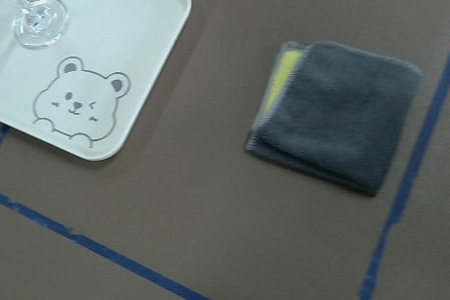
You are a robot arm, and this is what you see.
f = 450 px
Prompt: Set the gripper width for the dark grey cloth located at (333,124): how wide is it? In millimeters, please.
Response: Approx. 109 mm.

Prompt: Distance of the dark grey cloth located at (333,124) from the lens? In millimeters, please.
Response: Approx. 409 mm.

